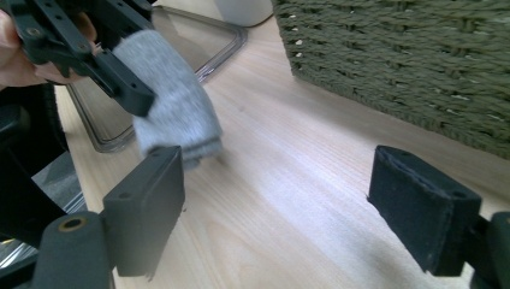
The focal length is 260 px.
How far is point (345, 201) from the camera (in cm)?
14.4
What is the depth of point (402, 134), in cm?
15.5
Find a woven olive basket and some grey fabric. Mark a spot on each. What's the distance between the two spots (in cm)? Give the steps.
Woven olive basket: at (409, 55), depth ≈ 12.9 cm
Grey fabric: at (181, 123), depth ≈ 15.2 cm
Difference across the image ≈ 12.4 cm
Depth difference = 15.2 - 12.9 = 2.3 cm
Straight-line distance = √(difference across the image² + depth difference²) = √(12.4² + 2.3²) = 12.6 cm
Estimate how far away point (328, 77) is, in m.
0.187
